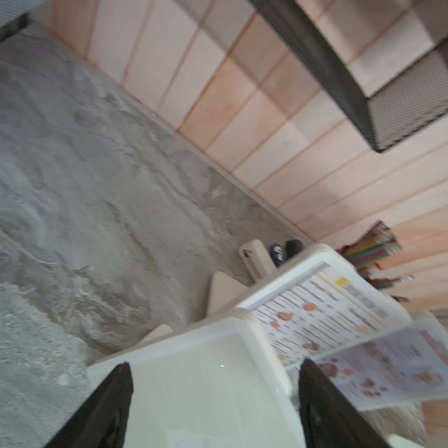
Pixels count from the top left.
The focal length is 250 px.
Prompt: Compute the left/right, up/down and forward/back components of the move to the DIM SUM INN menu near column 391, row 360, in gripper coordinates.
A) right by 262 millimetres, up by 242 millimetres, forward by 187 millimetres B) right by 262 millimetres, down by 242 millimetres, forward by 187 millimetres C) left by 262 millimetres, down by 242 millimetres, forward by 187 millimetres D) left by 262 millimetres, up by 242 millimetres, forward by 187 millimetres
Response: B) right by 262 millimetres, down by 242 millimetres, forward by 187 millimetres

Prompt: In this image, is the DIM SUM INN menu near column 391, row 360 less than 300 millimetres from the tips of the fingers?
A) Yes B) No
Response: B) No

